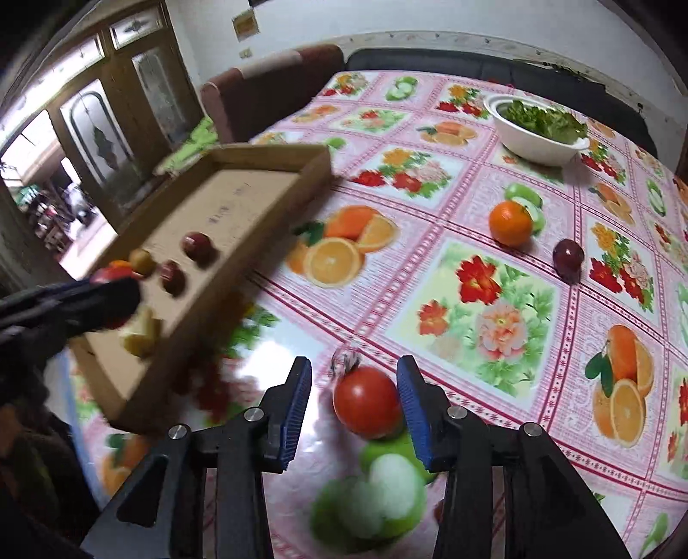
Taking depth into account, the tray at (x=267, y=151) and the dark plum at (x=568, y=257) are 32cm apart.
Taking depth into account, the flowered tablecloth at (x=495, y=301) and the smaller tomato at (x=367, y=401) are 11cm apart.
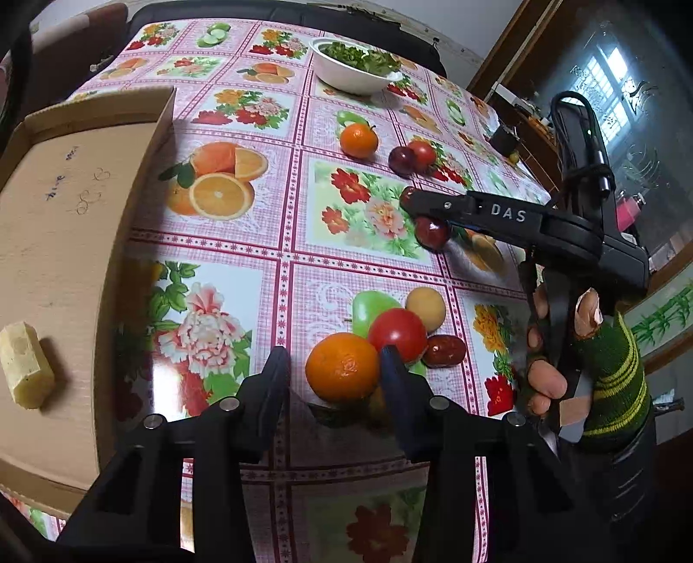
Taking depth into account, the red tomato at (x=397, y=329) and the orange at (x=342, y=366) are 4cm apart.
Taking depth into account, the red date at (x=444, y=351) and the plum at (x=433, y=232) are 9cm apart.
